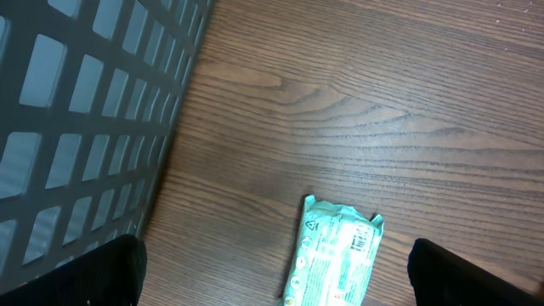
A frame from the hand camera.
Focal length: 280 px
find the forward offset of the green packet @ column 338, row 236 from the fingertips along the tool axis About 127 millimeters, forward only.
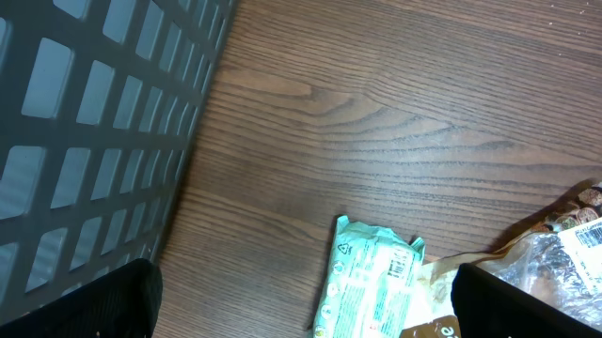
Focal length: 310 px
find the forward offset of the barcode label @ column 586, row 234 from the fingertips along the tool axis About 118 millimeters, forward only.
